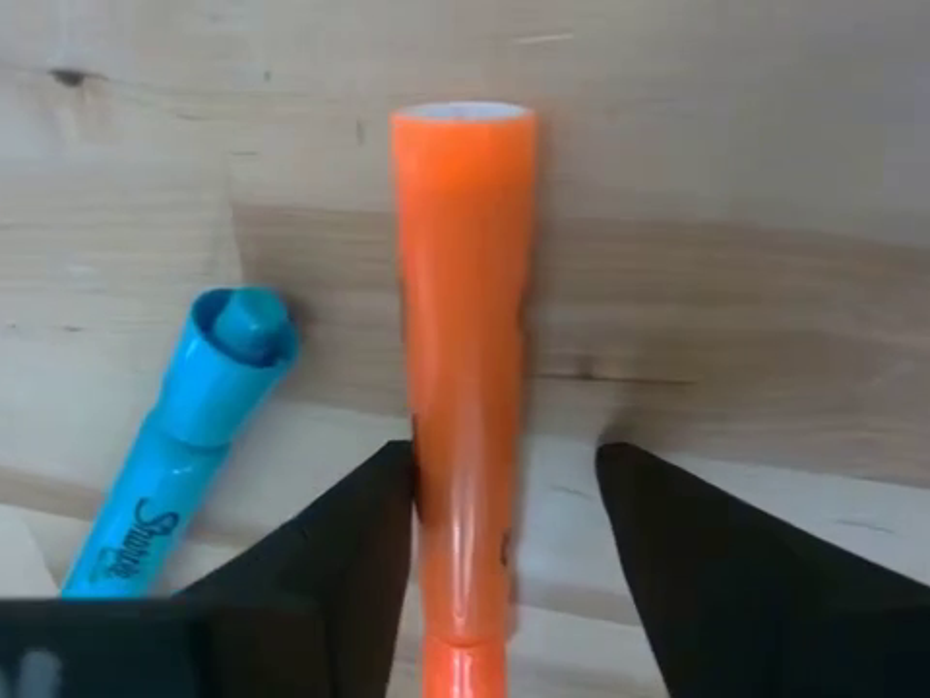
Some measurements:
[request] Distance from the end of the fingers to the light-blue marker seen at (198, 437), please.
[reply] 5.1 cm
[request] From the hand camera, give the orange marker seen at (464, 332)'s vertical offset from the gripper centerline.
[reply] 3.0 cm up
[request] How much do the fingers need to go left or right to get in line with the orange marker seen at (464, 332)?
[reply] 0.9 cm to the left
